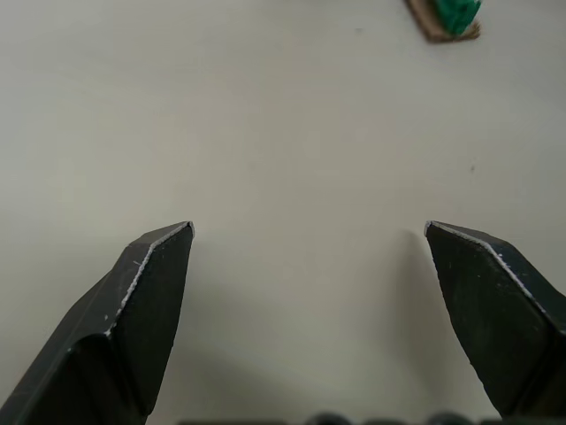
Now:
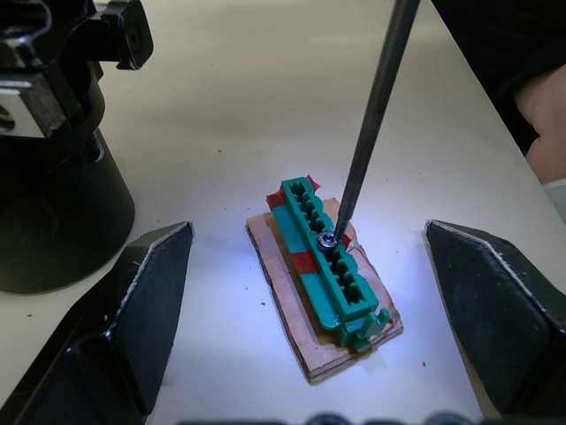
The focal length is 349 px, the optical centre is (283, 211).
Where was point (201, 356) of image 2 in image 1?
[372, 44]
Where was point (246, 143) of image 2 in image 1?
out of view
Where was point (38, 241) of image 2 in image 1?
out of view
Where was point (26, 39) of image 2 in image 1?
out of view
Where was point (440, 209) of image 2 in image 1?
[514, 15]
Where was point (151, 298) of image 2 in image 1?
on the gripper
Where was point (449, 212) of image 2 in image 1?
[519, 17]
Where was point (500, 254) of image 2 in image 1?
on the gripper
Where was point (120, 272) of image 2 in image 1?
on the gripper
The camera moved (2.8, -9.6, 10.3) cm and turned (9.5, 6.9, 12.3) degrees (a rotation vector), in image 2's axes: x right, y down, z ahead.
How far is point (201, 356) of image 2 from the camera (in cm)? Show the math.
Match in image 1: (372, 44)
Lens distortion: small
With the camera's turn undone = (372, 44) rotated by (-9.5, -6.9, -12.3) degrees = (296, 103)
Shift in y = 103 − 356 = -253 px
Pixels from centre = 103 − 211 = -108 px
Depth = (focal length × move down − pixels from centre × move ahead) / shift = (349 × (-9.6) − (-108) × 10.3) / (-253) = (-3350.4 − (-1112.4)) / (-253) = -2238 / (-253) = 8.8 cm
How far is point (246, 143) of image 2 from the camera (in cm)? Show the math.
Match in image 1: out of view, so can't triangulate
Depth ≈ 13.9 cm
